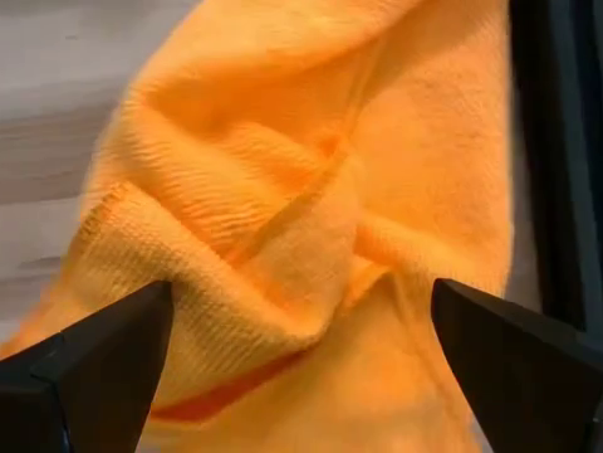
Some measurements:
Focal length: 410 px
> aligned with the orange towel at (324, 189) within 0.05 metres? Reply YES or NO.
YES
> Robot self-check: advance 0.01 metres in gripper direction; still short of the orange towel at (324, 189)? Reply YES or NO.
YES
